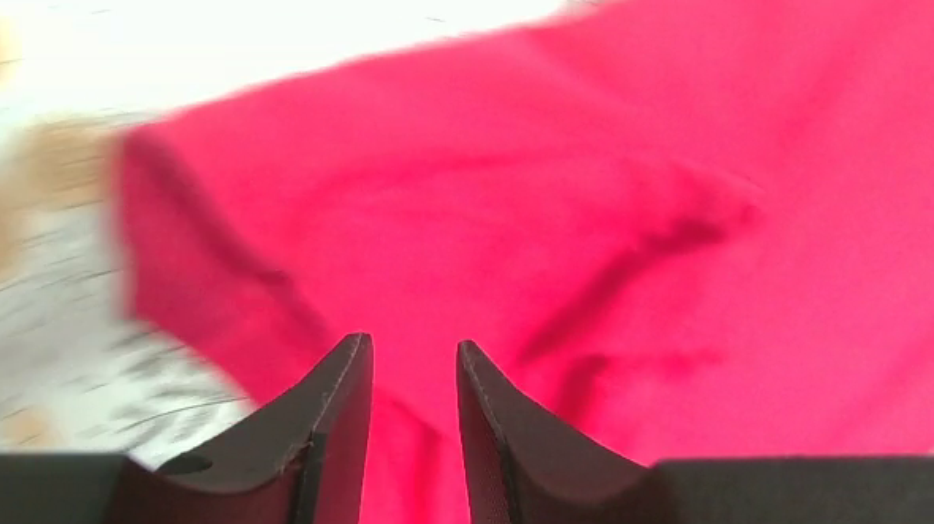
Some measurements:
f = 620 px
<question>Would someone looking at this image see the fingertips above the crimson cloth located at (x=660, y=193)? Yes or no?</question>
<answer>No.</answer>
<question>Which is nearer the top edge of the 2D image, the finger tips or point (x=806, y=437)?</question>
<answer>The finger tips are closer to the top edge than point (x=806, y=437).</answer>
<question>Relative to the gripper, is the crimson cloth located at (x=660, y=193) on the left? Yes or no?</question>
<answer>no</answer>
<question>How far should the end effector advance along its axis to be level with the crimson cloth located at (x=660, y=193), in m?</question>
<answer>0.110 meters or so.</answer>
